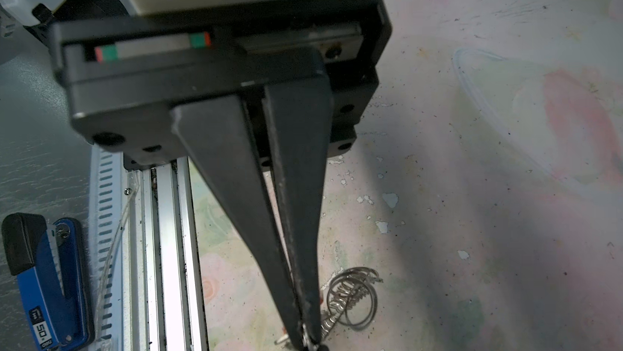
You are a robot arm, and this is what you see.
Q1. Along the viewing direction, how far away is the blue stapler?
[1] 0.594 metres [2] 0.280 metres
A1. 2

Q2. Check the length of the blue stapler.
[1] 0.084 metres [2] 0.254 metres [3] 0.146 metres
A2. 3

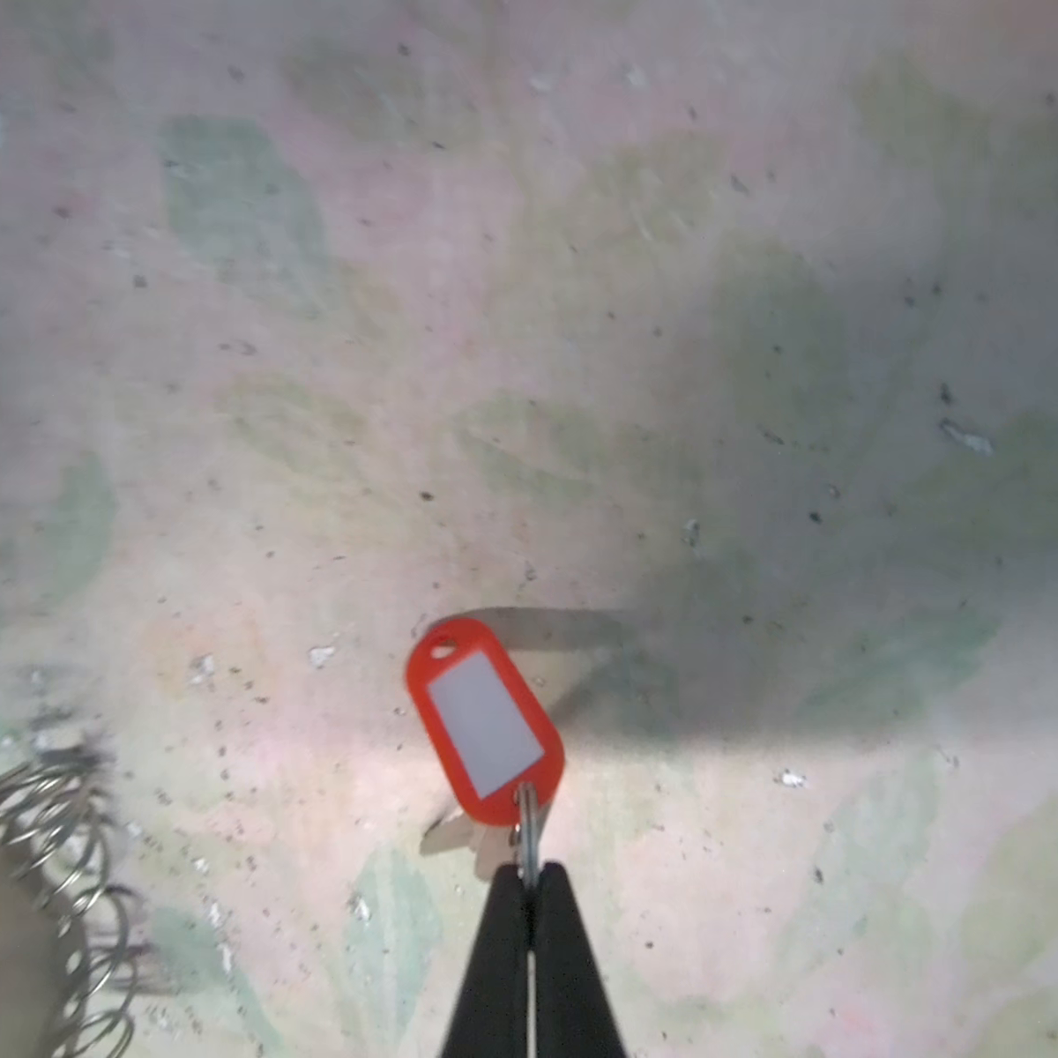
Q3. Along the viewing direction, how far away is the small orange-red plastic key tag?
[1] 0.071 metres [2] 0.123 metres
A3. 2

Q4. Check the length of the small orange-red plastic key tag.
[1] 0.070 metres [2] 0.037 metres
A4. 2

